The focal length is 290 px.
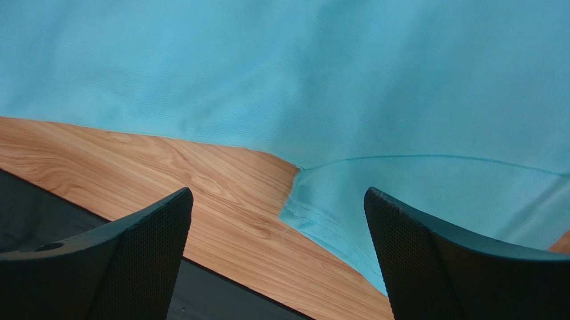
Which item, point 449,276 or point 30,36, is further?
point 30,36

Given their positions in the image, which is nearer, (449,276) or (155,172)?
(449,276)

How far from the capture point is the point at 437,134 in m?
0.179

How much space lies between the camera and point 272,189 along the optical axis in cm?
21.2

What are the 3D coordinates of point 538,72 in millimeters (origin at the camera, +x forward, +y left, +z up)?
(159, -144, 49)

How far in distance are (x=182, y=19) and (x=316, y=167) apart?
0.133 meters

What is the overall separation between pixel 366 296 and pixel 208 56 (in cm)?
21.4

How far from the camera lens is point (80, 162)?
23.7 cm

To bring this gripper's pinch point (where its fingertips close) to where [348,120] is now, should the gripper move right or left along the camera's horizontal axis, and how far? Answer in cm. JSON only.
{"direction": "right", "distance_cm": 4.4}

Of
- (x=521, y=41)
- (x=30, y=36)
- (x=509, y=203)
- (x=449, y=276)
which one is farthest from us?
(x=30, y=36)

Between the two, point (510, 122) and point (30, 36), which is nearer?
point (510, 122)

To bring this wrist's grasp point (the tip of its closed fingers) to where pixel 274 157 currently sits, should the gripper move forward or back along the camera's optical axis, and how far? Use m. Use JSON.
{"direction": "forward", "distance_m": 0.055}

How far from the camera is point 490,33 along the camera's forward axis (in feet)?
0.519

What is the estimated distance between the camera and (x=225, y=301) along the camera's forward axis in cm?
25.1

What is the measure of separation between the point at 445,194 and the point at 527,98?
0.071 meters

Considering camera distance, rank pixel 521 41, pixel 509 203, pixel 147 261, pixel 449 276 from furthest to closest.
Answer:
1. pixel 509 203
2. pixel 521 41
3. pixel 147 261
4. pixel 449 276

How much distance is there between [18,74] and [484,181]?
0.348 meters

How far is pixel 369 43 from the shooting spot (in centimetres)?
17.1

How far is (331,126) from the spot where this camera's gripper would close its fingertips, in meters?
0.065

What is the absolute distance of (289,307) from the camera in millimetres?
242

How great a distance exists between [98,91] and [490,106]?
0.267m

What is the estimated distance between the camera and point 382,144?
18.7 cm

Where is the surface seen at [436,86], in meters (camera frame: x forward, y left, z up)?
(0.171, -0.093, 0.043)

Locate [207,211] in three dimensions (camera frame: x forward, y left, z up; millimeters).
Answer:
(228, 59, -42)

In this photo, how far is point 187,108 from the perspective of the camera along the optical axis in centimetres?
20.5

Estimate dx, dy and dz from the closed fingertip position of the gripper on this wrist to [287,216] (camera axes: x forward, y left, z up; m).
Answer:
(0.066, -0.005, -0.026)
